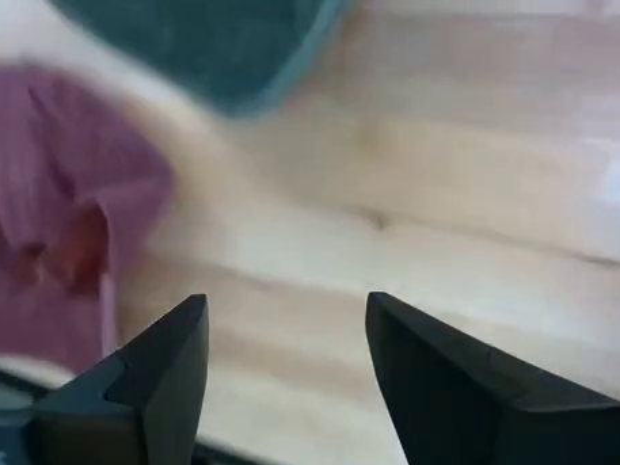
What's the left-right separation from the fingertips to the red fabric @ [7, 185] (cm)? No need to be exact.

Left by 16 cm.

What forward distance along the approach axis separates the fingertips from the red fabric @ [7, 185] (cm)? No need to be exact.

15 cm.

